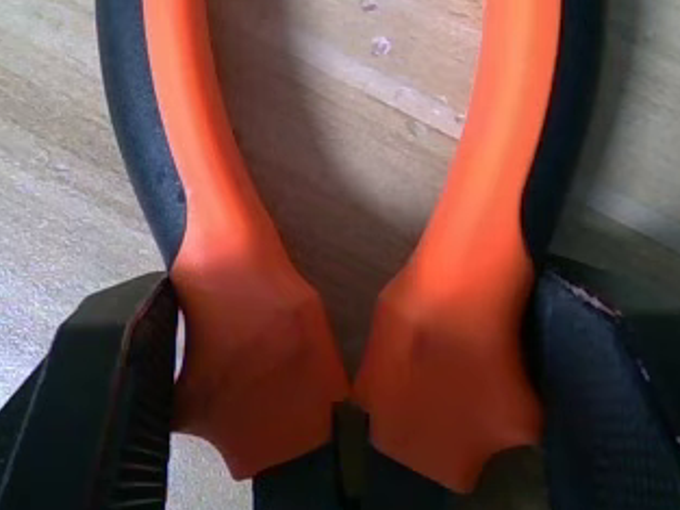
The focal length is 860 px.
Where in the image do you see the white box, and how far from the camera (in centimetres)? The camera can't see the white box from here.
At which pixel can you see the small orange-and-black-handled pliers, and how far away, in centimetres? column 466, row 294, 8.9 centimetres
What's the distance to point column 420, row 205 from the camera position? Depth: 10.7 centimetres.
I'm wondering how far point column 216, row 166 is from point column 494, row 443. roughly 4.1 centimetres
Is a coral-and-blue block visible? No
